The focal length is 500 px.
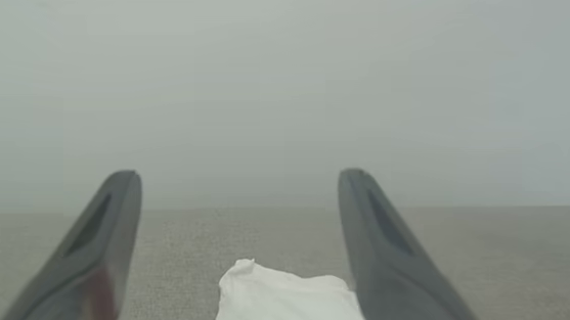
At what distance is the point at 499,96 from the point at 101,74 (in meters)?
0.56

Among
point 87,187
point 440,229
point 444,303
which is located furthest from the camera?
point 87,187

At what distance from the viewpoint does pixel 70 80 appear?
58.2cm

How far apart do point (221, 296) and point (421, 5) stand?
476 millimetres

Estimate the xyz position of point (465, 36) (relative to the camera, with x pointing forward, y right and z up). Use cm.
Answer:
(69.3, 24.5, 17.1)

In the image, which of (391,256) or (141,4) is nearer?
(391,256)

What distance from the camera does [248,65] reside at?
630 millimetres

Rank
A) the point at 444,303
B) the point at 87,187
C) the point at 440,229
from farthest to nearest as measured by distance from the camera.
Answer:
the point at 87,187 → the point at 440,229 → the point at 444,303

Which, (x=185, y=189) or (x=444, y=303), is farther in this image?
(x=185, y=189)

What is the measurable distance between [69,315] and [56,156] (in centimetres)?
60.2

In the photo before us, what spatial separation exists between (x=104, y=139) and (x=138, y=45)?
0.420ft

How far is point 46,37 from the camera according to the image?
555 millimetres

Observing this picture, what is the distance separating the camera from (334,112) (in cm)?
69.0

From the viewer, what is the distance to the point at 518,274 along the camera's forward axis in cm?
44.7

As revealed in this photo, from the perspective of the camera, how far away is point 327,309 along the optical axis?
366 millimetres

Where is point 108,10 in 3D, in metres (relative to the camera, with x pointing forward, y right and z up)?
(0.560, -0.201, 0.172)

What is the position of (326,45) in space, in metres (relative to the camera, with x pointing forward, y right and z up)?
(0.646, 0.054, 0.149)

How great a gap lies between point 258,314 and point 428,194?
1.663 ft

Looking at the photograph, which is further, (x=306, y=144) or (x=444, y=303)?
(x=306, y=144)

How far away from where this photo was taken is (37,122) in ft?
1.95

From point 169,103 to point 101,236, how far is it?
557 mm

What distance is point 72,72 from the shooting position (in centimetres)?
57.8

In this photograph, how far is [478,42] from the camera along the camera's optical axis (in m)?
0.70
